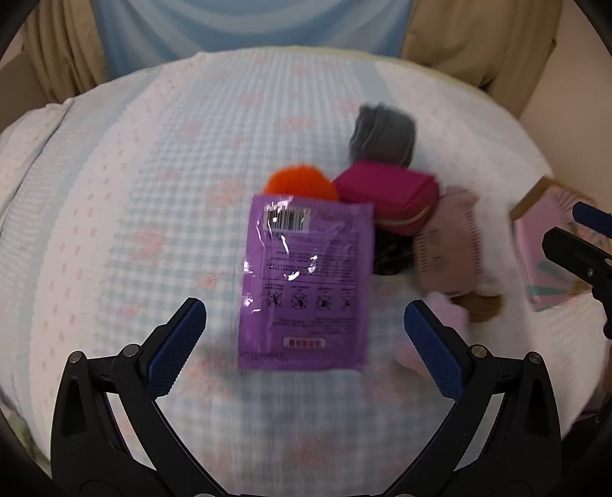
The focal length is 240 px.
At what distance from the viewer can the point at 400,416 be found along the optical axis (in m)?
0.152

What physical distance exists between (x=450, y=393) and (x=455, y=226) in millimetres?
174

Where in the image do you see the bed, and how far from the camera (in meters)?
(153, 161), 0.275 meters

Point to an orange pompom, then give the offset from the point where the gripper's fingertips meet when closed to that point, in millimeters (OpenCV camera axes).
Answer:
(298, 182), offset (-5, -86, 68)

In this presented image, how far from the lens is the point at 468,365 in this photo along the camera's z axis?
6.0cm

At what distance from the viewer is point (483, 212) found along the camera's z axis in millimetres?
290

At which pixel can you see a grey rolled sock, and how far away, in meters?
(383, 136), 0.228 meters

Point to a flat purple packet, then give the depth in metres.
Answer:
[306,283], 0.169 metres

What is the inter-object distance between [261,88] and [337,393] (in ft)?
1.673

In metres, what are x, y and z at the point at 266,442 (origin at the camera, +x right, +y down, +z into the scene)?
(-0.031, 0.159, 0.134)

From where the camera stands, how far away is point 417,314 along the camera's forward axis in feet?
0.328

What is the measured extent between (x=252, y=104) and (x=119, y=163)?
25.0 cm

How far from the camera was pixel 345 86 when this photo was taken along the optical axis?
0.437m

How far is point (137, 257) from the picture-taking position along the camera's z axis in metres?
0.202

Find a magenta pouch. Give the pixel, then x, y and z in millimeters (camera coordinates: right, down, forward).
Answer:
[386,191], at (74, -46, 203)

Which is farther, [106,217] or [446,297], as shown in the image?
[106,217]

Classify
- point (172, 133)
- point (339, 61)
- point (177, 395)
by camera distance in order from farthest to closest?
point (339, 61) → point (172, 133) → point (177, 395)

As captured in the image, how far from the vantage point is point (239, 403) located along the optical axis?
0.493 feet

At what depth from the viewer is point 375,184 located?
8.28 inches

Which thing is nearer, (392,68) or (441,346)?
(441,346)

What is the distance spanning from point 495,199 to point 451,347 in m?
0.385

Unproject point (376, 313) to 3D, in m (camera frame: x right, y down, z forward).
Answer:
(0.065, 0.066, 0.203)
